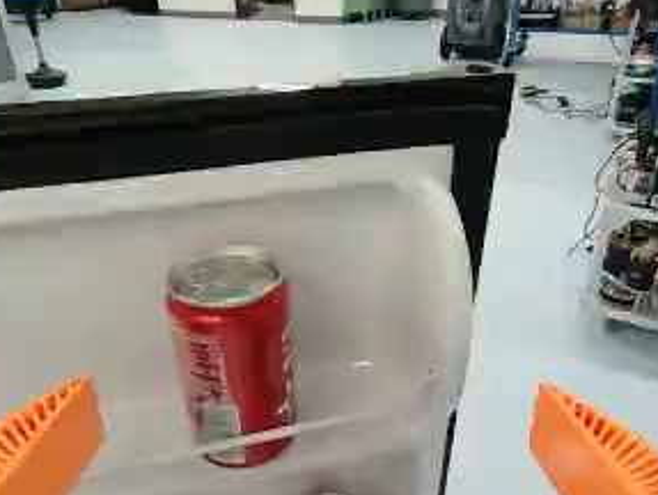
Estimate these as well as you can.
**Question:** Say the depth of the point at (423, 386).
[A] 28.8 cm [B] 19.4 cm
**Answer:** [A]

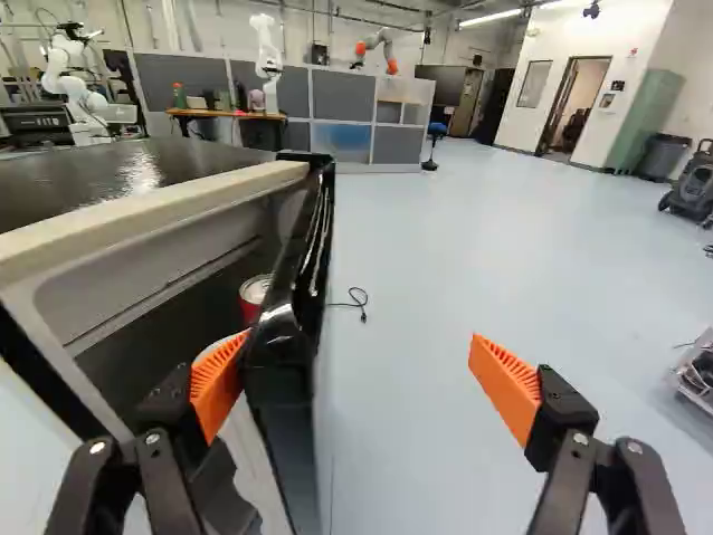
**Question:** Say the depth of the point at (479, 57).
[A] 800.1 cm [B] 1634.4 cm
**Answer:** [A]

